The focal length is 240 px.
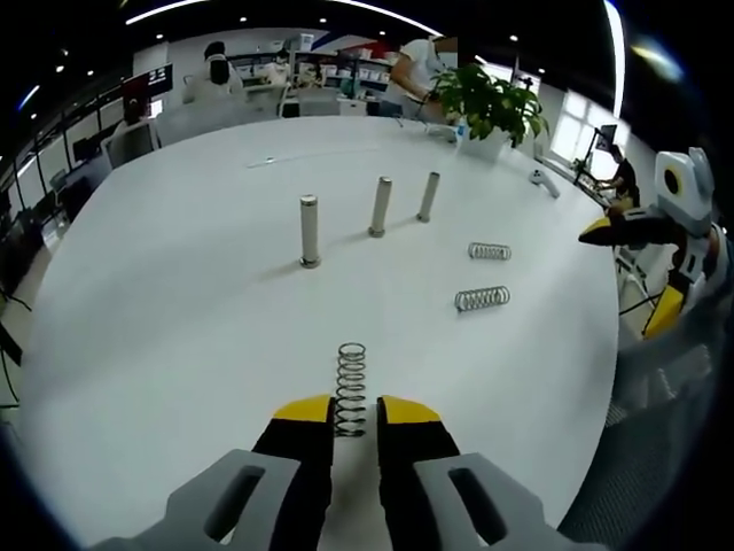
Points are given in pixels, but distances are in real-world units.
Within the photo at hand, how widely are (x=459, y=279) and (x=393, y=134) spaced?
686 mm

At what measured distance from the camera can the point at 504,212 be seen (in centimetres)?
34.1

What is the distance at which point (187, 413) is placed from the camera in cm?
10.0

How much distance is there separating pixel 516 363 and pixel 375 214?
0.580 ft

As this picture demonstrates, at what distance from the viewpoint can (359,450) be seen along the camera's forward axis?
0.344ft

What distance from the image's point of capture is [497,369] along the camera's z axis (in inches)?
5.70

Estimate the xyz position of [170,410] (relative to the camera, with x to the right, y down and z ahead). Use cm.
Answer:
(-11.5, 7.5, 9.8)

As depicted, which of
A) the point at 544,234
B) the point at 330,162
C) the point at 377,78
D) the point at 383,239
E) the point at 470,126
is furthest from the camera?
the point at 377,78

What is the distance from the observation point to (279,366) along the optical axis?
0.437 ft

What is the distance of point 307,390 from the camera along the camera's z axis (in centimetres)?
12.6

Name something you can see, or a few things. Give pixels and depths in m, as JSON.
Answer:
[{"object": "held spring", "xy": [352, 389], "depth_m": 0.129}, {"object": "potted plant", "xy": [493, 103], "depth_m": 0.480}]

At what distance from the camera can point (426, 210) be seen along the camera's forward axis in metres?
0.26

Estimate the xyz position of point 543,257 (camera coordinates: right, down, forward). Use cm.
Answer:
(24.7, -3.9, 26.1)

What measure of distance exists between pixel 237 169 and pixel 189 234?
206 mm

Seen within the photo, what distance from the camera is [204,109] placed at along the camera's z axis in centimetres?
72.4

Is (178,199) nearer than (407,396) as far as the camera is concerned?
No

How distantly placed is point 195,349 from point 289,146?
0.49m

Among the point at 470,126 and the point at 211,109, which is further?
the point at 211,109
